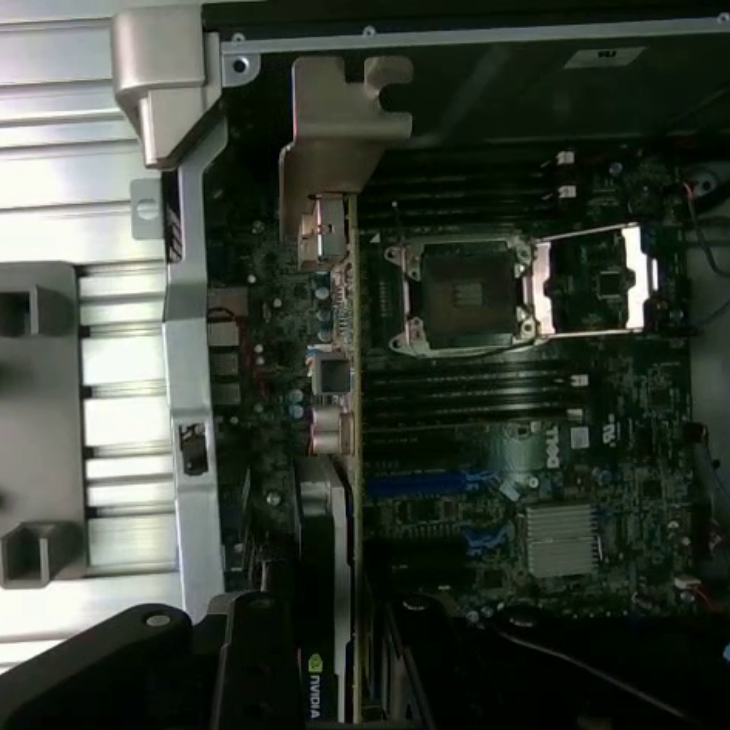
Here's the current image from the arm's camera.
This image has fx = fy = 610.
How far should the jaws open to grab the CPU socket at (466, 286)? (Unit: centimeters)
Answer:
The span of the CPU socket at (466, 286) from edge to edge is 7.9 cm.
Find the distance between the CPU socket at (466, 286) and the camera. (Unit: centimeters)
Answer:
The CPU socket at (466, 286) appears at a camera distance of 38.0 cm.
